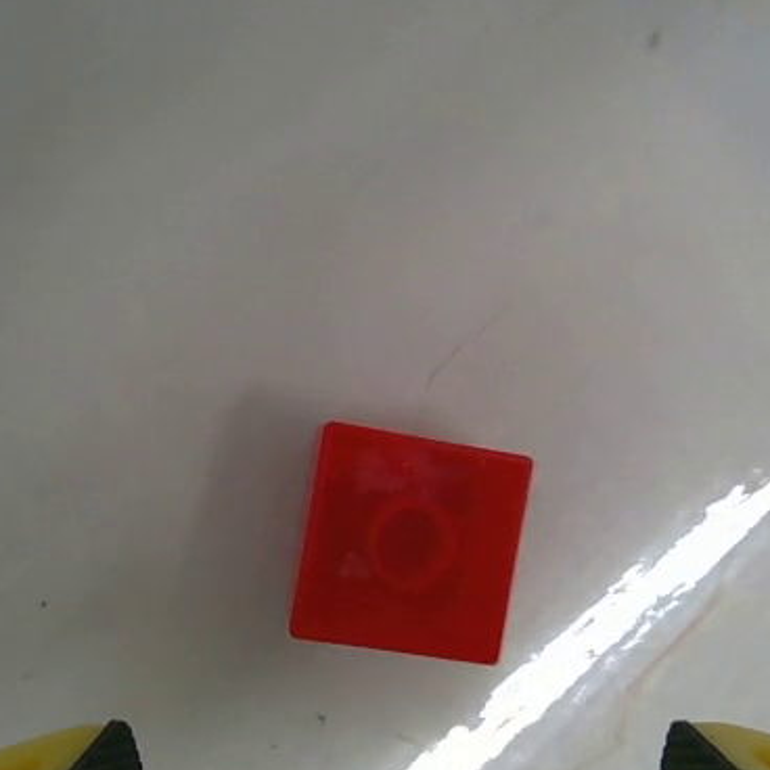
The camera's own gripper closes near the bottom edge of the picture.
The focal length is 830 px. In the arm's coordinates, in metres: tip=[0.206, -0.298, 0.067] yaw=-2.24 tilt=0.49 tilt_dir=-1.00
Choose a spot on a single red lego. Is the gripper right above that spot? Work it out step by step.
Single red lego: pixel (411, 542)
Where the gripper would land: (351, 666)
Offset right in the image ~ 0.007 m
Offset up in the image ~ 0.023 m
Image right, in the arm's axes = (cos(yaw), sin(yaw)) = (cos(-2.24), sin(-2.24)) = (-0.620, -0.784)
Image up, in the arm's axes = (-sin(yaw), cos(yaw)) = (0.784, -0.620)
Move = offset right * image right + offset up * image up = 0.007 * (-0.620, -0.784) + 0.023 * (0.784, -0.620) = (0.014, -0.020) m
Target = tip + move = (0.206, -0.298) + (0.014, -0.020) = (0.220, -0.318) m
Distance to move = sqrt(0.014**2 + (-0.020)**2) = 0.024 m
Lined up (within 0.02 m)? 0.024 >= 0.02, so no
